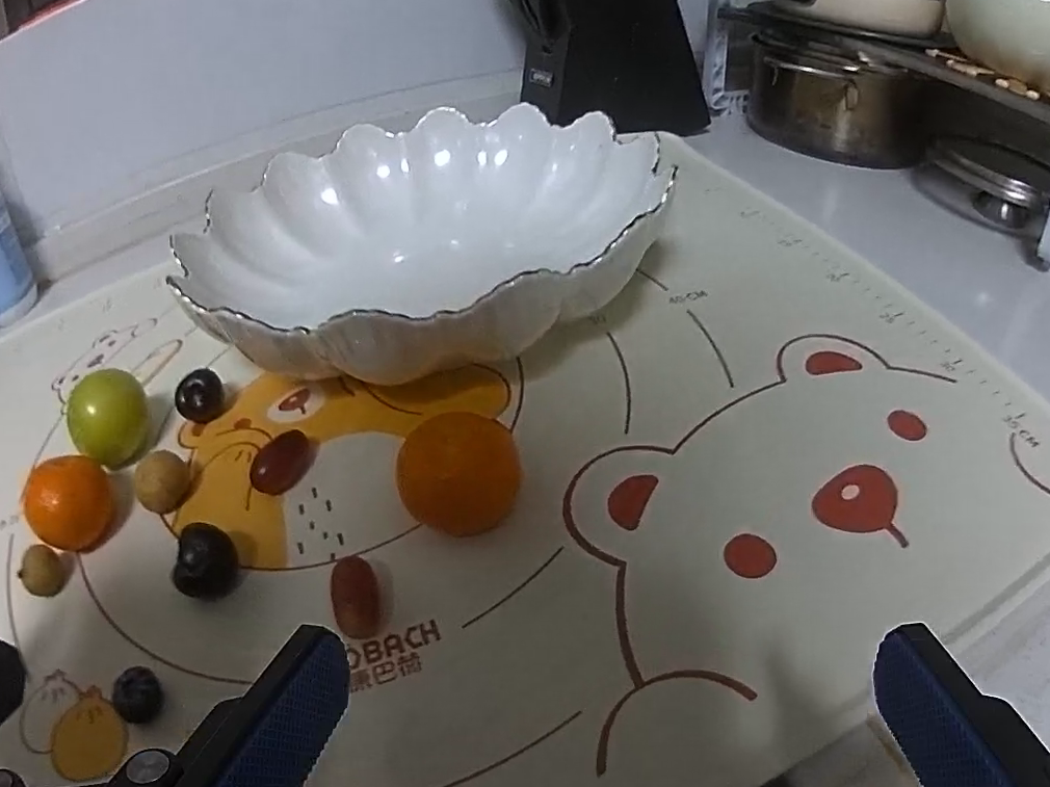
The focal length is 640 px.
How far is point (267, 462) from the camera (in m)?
0.241
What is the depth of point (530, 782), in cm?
17.0
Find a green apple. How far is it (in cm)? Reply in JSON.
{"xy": [107, 409], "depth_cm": 23.7}
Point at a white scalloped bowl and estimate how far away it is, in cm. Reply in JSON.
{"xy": [395, 259], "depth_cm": 38.2}
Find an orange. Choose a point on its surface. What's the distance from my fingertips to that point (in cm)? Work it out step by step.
Where the fingertips would meet: at (615, 619), depth ≈ 12.9 cm
Orange: at (458, 461), depth ≈ 21.9 cm
Forward = object depth - fingertip depth = 21.9 - 12.9 = 9.0 cm
Right of the fingertips ≈ -5.3 cm
Down from the fingertips ≈ -3.0 cm
Total distance = √(forward² + right² + down²) = √(9.0² + (-5.3)² + (-3.0)²) = 10.9 cm
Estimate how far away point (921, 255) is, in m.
0.413
